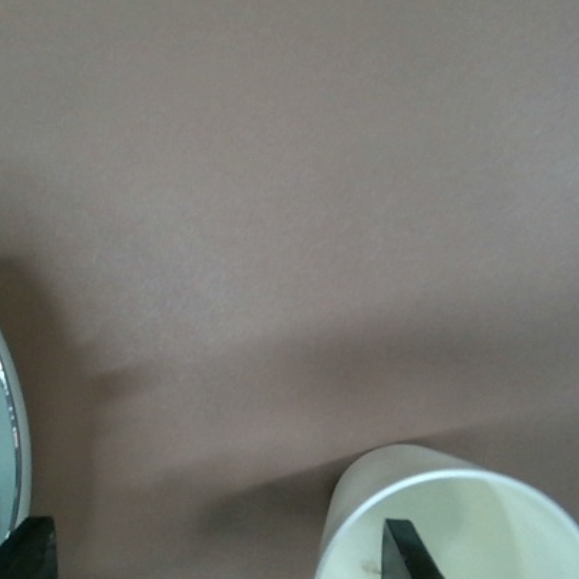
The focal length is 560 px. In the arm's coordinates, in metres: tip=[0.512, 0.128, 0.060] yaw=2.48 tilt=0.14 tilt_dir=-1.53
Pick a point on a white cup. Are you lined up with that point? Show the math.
White cup: pixel (496, 535)
Spot straight below the gripper: (243, 493)
Offset right in the image ≈ 0.094 m
Offset up in the image ≈ -0.010 m
Image right, in the arm's axes = (cos(yaw), sin(yaw)) = (cos(2.48), sin(2.48)) = (-0.789, 0.614)
Image up, in the arm's axes = (-sin(yaw), cos(yaw)) = (-0.614, -0.789)
Move = offset right × image right + offset up × image up = 0.094 × (-0.789, 0.614) + (-0.010) × (-0.614, -0.789) = (-0.068, 0.066) m
New position = tip + move = (0.512, 0.128) + (-0.068, 0.066) = (0.444, 0.194) m
Distance to move = √((-0.068)² + 0.066²) = 0.095 m
Lined up (within 0.02 m)? 0.095 ≥ 0.02, so no
